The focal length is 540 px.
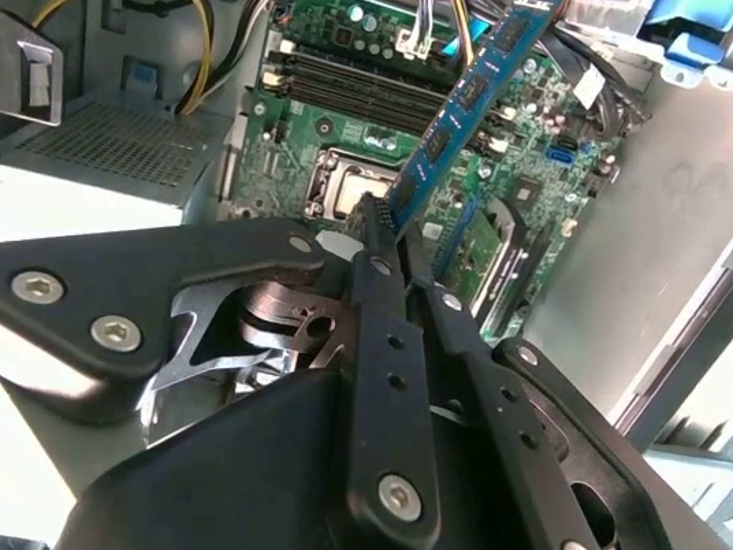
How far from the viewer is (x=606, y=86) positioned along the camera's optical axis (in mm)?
289

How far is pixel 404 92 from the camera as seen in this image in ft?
1.10

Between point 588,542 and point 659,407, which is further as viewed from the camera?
point 659,407

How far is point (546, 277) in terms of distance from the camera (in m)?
0.42

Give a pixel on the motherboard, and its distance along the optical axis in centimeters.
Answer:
[320, 151], 35.7 centimeters

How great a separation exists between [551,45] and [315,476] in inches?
10.45

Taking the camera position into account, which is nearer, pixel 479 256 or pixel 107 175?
pixel 107 175

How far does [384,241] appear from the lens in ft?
0.47

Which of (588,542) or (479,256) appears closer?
(588,542)

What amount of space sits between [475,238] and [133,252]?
0.959 ft

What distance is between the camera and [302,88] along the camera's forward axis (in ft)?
1.09

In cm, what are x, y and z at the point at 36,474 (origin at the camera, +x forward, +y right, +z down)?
(6.8, -4.3, 2.6)

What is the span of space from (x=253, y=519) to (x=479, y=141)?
1.064 feet

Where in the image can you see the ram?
[472,80]

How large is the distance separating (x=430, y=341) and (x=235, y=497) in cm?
6.3

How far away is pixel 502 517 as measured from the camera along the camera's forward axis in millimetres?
76

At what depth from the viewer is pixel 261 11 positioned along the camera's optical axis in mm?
317

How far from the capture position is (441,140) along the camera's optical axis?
6.45 inches

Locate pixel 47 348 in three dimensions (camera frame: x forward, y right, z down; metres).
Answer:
(0.068, -0.041, 0.009)
